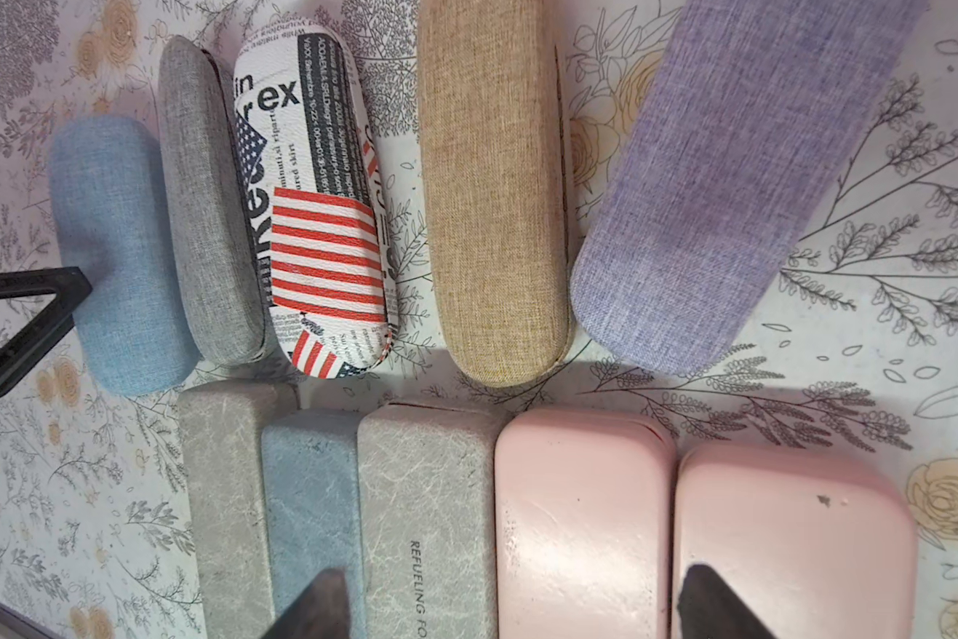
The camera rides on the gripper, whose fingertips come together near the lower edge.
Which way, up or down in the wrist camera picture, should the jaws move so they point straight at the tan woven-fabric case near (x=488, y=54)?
Up.
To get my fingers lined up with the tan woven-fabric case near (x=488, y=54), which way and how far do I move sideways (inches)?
0.4 inches to the left.
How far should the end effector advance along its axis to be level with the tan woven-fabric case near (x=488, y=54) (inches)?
~5.6 inches.
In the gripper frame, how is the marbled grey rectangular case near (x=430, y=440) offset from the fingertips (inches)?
1.4 inches to the left, 1.8 inches down, 4.1 inches forward.
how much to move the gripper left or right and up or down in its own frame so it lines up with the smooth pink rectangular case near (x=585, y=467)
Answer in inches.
1.1 inches to the right, 1.6 inches down.
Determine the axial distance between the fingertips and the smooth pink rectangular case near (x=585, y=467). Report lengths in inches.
~3.2 inches.
